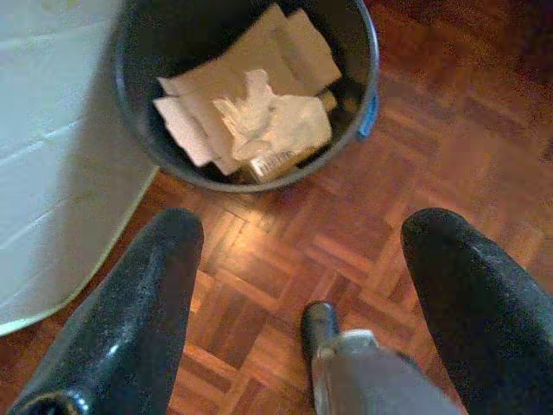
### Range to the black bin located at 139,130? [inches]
16.6 inches

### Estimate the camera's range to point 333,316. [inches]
24.2 inches

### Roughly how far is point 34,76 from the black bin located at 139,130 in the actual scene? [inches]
4.4 inches

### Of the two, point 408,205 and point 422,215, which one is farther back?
point 408,205

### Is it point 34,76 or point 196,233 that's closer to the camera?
point 196,233

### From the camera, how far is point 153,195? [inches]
27.1 inches

